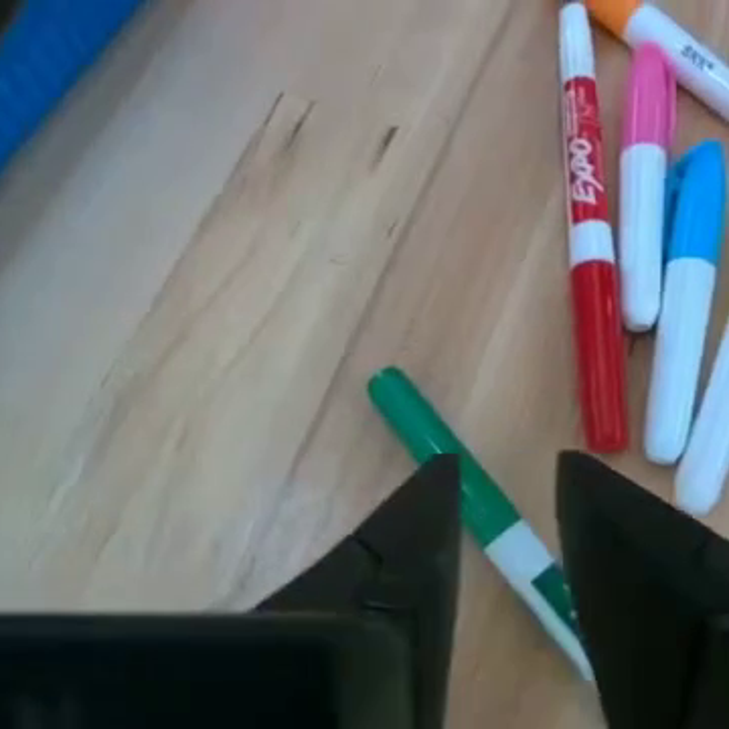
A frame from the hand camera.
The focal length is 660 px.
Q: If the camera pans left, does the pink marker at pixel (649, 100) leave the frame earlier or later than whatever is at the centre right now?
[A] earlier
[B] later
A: A
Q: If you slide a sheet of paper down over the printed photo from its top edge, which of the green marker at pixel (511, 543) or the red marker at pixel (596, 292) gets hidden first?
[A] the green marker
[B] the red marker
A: B
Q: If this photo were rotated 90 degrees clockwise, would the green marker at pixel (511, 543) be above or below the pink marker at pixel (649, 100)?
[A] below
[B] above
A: B
